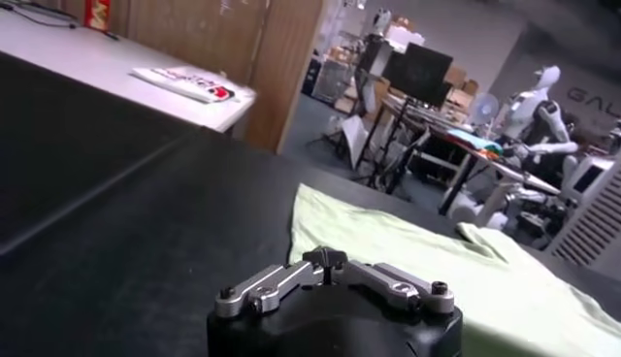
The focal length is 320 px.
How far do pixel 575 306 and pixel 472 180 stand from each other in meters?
3.272

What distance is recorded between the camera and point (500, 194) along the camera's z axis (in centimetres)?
175.0

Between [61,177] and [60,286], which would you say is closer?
[60,286]

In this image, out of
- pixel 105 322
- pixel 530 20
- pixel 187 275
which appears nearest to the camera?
pixel 105 322

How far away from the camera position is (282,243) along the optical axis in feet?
1.259

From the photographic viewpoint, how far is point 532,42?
6763mm

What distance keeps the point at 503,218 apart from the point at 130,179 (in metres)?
3.138

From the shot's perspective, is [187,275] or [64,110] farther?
[64,110]

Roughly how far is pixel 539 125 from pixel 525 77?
5.439 metres

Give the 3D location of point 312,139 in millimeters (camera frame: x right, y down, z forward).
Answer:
(24, -476, 3811)

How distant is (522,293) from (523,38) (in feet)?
26.991

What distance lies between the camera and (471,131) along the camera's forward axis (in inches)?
122.07

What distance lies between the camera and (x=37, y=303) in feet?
0.705

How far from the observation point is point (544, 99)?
2537 mm

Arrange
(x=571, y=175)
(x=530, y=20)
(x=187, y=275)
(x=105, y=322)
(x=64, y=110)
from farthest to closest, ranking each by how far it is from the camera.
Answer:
(x=530, y=20) > (x=571, y=175) > (x=64, y=110) > (x=187, y=275) > (x=105, y=322)

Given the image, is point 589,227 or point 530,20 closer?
point 589,227

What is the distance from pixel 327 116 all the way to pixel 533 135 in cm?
310.5

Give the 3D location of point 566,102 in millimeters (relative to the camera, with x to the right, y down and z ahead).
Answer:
(5615, -1687, 6942)

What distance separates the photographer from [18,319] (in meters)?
0.202

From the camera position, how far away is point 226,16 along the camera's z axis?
4.048 feet

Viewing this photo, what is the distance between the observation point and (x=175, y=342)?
0.743ft

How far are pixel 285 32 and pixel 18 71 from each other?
30.44 inches

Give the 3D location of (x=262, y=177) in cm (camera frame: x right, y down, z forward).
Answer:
(-7.8, -0.4, 51.8)
